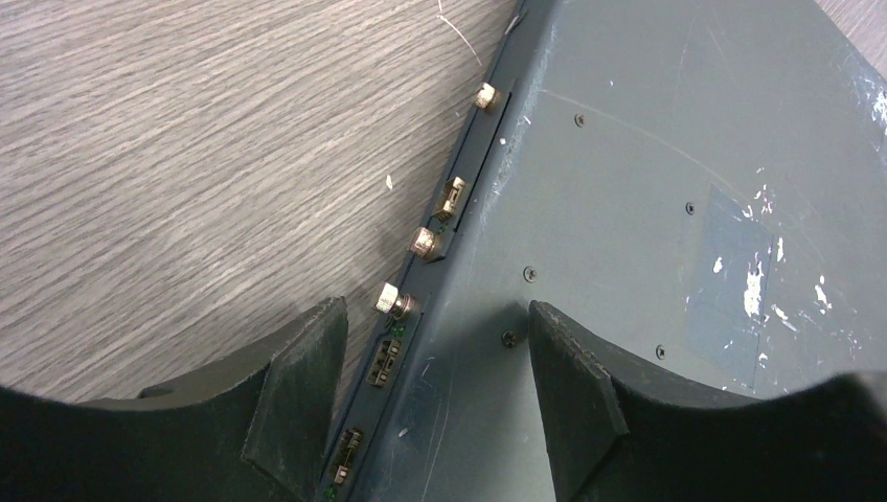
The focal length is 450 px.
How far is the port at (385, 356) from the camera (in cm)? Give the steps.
Physical span ≈ 1.6 cm
Edge pixels: (373, 385), (393, 339)
Apparent span = √((393 − 373)² + (385 − 339)²) = 50 px
Distance = focal length × physical span / apparent span = 450 × 1.6 / 50 = 14.4 cm
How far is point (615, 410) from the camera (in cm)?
7.4
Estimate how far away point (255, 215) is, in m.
0.159
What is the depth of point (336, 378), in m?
0.133
